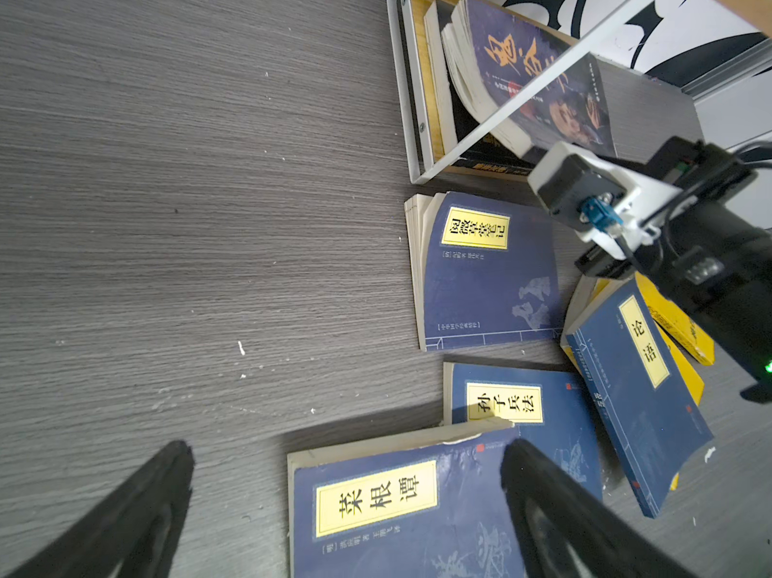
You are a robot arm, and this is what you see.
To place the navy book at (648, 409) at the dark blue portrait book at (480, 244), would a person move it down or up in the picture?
up
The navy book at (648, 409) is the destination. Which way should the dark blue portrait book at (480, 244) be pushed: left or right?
right
